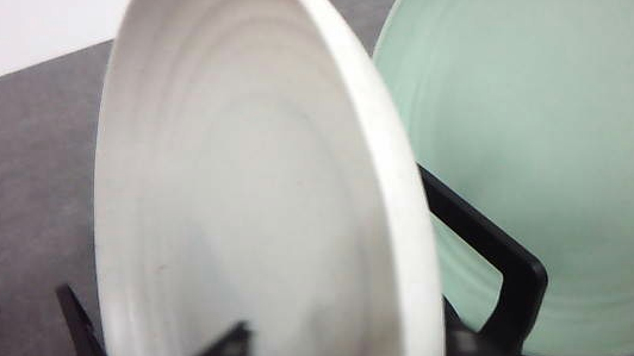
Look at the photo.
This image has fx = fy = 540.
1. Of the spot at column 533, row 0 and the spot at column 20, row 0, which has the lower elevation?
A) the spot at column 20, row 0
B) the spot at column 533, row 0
A)
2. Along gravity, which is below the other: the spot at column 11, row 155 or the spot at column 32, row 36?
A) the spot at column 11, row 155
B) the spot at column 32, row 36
A)
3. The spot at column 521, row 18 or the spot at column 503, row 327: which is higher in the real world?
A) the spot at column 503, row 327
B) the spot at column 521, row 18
B)
